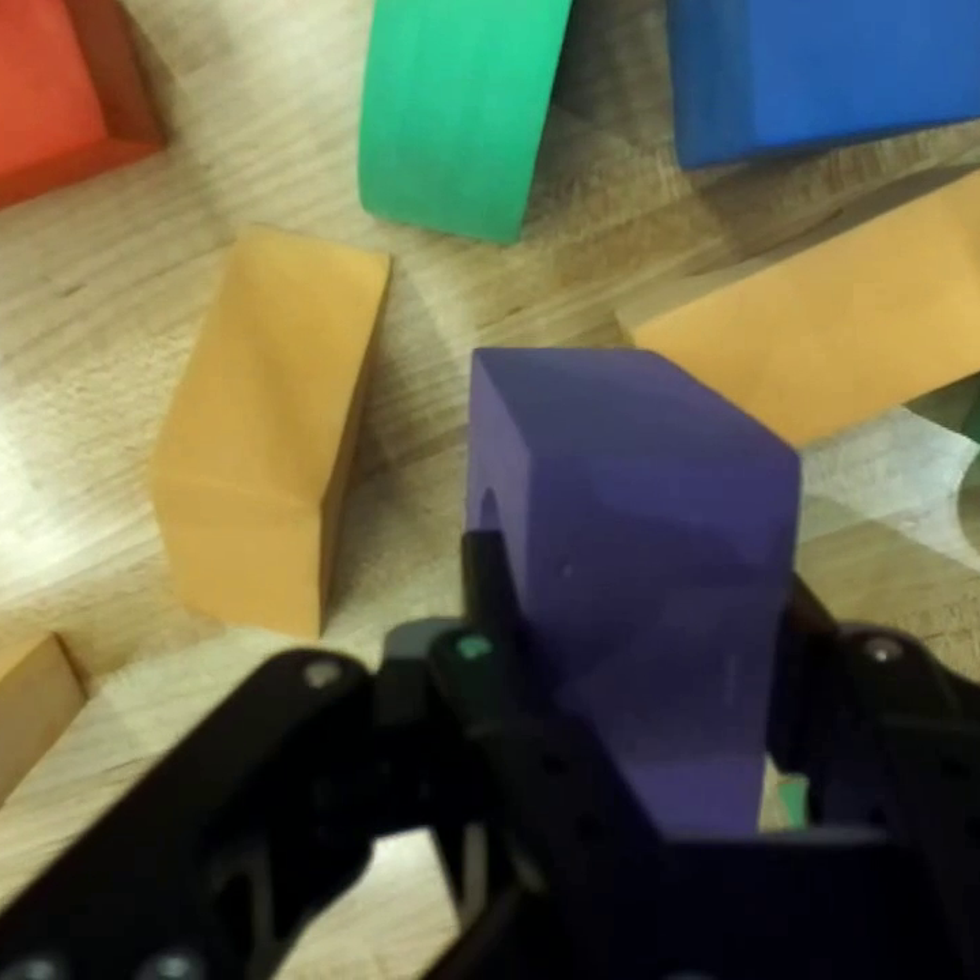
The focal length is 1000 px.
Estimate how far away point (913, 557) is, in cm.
25.4
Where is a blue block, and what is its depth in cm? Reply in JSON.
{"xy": [828, 70], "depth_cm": 15.9}
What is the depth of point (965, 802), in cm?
9.1
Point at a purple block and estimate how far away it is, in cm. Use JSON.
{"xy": [658, 477], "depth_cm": 13.5}
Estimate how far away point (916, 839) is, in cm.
8.6
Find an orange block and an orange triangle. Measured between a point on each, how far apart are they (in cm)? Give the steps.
Orange block: at (848, 306), depth ≈ 20.2 cm
Orange triangle: at (262, 436), depth ≈ 21.8 cm
Difference in the image plane ≈ 12.4 cm
Depth difference = 21.8 - 20.2 = 1.6 cm
Distance = √(difference in the image plane² + depth difference²) = √(12.4² + 1.6²) = 12.5 cm
